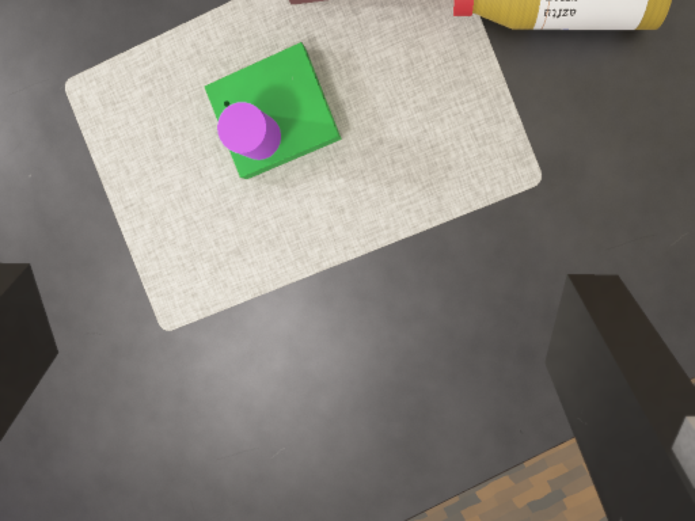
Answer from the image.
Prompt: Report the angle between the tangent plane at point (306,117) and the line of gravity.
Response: 90 degrees

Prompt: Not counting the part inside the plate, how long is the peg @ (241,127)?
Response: 4.4 cm

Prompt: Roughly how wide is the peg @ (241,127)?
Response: 3.5 cm

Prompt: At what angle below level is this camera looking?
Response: 82 degrees

